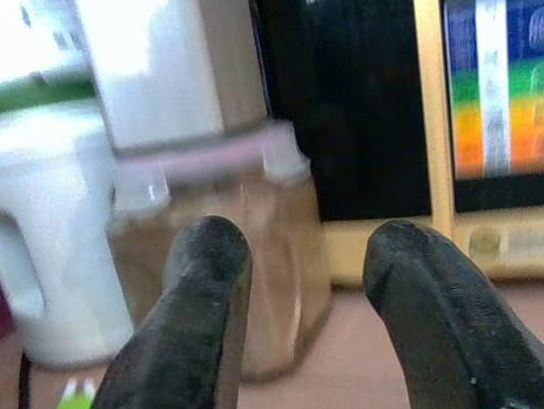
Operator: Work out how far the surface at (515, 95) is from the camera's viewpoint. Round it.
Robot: It's about 28cm away.
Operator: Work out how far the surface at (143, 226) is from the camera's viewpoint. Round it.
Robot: It's about 27cm away.
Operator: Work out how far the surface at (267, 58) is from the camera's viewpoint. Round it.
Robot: It's about 33cm away.
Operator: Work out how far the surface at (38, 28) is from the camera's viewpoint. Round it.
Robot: It's about 31cm away.
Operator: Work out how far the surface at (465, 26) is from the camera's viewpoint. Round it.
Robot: It's about 28cm away.
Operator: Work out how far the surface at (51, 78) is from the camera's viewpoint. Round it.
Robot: It's about 32cm away.
